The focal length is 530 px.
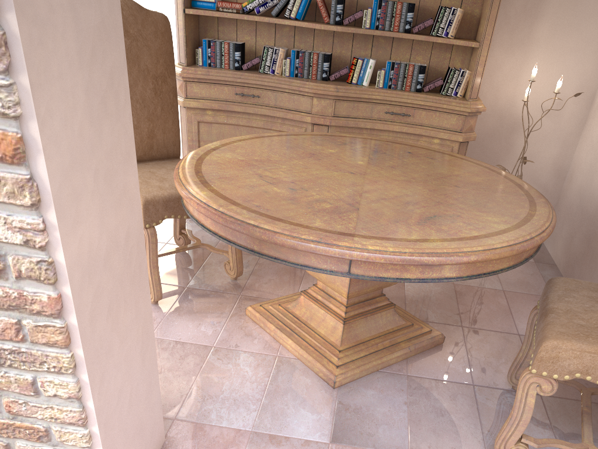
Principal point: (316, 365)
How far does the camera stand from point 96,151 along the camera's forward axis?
1.12 meters

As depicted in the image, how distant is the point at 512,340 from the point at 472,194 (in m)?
0.87

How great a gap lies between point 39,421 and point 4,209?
552 mm

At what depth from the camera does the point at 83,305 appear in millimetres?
1164

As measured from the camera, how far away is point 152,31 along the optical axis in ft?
8.10

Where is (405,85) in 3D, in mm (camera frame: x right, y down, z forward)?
(542, -1712, 3236)

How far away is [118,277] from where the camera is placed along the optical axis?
131cm

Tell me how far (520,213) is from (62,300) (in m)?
1.58

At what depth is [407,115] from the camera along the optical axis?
10.5ft

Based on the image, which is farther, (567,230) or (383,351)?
(567,230)

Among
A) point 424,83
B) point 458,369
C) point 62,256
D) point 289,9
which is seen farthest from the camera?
point 424,83

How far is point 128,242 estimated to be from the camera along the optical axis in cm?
134

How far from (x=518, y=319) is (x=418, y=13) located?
6.24 feet

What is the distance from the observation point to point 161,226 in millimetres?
3418

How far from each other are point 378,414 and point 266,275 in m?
1.25

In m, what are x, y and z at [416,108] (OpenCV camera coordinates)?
(0.60, -1.55, 3.19)

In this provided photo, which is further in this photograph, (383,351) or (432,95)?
(432,95)

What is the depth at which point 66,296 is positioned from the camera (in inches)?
43.8

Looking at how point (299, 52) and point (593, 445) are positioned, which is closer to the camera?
point (593, 445)

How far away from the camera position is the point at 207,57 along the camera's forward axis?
3240 mm

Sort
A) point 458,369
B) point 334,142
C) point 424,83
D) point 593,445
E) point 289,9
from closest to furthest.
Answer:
point 593,445 → point 458,369 → point 334,142 → point 289,9 → point 424,83

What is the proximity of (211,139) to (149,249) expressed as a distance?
139cm

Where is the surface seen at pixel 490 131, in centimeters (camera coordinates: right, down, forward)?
(113, -153, 346)
